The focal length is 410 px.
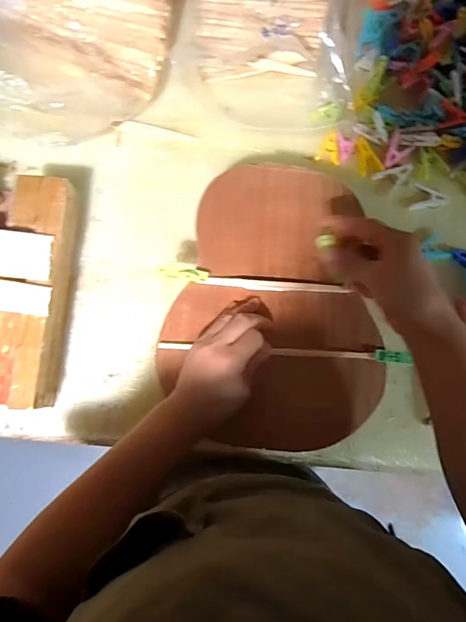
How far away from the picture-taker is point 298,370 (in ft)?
1.491

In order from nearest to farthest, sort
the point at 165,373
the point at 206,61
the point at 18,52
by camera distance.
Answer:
the point at 165,373 → the point at 18,52 → the point at 206,61

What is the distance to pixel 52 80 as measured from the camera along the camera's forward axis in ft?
1.710

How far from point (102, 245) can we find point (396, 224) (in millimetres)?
396

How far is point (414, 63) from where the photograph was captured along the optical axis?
1.922 feet

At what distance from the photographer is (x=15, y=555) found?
30.9cm

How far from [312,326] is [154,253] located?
0.773ft

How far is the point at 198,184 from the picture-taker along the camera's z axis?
1.873 feet

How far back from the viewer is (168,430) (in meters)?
0.392

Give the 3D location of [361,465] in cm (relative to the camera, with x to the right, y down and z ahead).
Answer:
(15.9, 19.1, 51.2)

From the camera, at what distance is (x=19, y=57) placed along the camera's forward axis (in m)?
0.512

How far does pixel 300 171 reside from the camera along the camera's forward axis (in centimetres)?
49.7

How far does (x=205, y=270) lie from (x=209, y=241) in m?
0.035

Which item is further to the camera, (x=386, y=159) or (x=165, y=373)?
(x=386, y=159)

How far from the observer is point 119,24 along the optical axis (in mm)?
531

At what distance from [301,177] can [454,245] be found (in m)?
0.239

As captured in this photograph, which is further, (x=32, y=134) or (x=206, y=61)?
(x=206, y=61)

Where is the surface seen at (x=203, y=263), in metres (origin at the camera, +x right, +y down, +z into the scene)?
(-0.034, -0.055, 0.477)

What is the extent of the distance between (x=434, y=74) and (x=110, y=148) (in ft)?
1.520

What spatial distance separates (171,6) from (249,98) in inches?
6.10

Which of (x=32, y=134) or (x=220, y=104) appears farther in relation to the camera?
(x=220, y=104)

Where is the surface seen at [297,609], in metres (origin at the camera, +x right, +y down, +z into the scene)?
(0.032, 0.145, 0.200)

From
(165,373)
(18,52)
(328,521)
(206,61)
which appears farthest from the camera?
(206,61)
